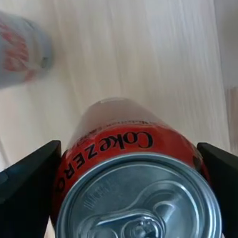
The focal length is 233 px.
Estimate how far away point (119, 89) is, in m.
0.21
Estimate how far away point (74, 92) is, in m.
0.22
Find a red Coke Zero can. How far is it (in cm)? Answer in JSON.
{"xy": [128, 159], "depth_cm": 7.4}
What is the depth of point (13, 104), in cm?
27.7
